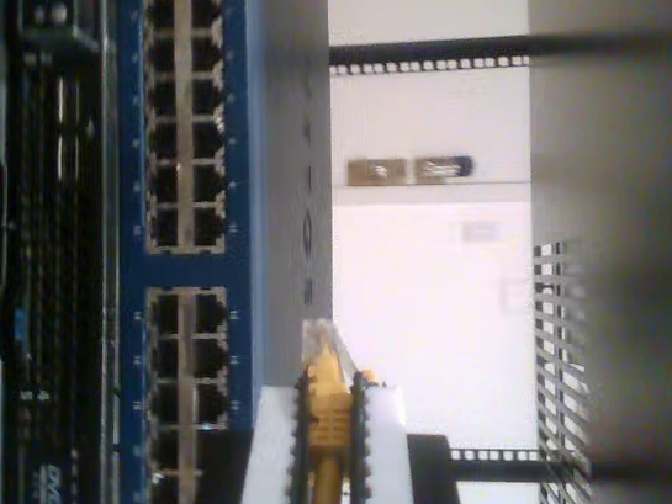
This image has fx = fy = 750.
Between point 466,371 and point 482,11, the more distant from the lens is point 466,371.
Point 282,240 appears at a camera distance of 29.4 cm.
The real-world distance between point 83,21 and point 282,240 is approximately 10.7 cm.
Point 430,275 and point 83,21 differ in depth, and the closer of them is point 83,21.
